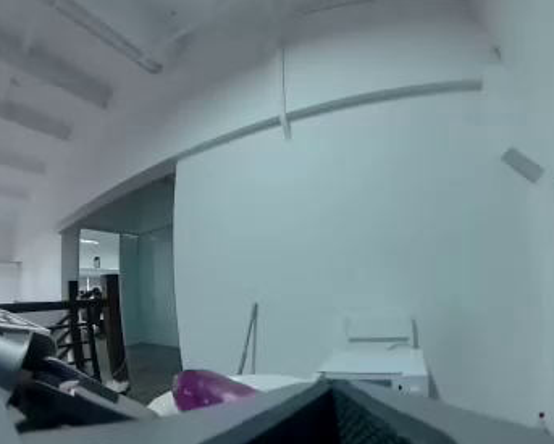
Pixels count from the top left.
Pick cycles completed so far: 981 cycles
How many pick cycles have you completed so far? I have completed 981 pick cycles so far.
So how far away from us is the spot at pixel x=486, y=401 in this picture? I'd estimate 2.4 ft.
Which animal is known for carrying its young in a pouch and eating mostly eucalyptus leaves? The koala carries its young in a pouch and eats mostly eucalyptus leaves.
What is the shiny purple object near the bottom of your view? An eggplant
How far does the eggplant at x=204, y=391 lie from the point of view of this shot? About 0.6 ft from the camera.
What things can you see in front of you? I can see a shiny purple object, a white boxy machine, a dark railing, a doorway, and large pale walls under a beamed ceiling.
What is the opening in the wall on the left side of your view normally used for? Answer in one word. Passage
